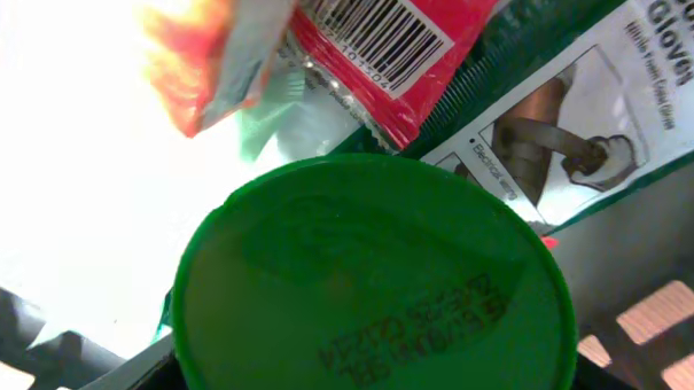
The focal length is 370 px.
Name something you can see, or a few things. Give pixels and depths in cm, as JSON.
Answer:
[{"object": "round green lid", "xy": [375, 293], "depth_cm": 6.6}, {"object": "green-and-white glove package", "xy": [582, 119], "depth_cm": 11.0}, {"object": "barcode", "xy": [380, 34], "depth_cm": 8.8}]

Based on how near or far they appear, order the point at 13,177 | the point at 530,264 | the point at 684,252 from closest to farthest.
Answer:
the point at 530,264 < the point at 13,177 < the point at 684,252

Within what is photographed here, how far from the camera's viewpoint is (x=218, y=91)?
0.07 meters

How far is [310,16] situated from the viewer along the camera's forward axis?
0.09 metres

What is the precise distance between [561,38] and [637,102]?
0.03 meters

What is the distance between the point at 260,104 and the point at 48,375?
0.574 ft

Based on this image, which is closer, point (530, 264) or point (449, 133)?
point (530, 264)

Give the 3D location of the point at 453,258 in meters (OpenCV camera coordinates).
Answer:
(0.019, 0.011, 0.067)

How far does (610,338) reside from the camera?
0.455ft

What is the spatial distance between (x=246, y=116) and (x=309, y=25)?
0.095ft

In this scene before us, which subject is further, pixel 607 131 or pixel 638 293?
pixel 638 293

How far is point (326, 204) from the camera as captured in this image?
0.224 feet

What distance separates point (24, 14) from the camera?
0.09 metres

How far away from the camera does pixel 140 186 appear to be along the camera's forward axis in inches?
4.14

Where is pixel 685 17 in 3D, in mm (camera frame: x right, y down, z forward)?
(89, -47, 96)

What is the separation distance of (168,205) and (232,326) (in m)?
0.06

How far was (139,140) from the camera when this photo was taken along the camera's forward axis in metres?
0.10

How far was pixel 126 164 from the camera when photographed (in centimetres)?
10.3
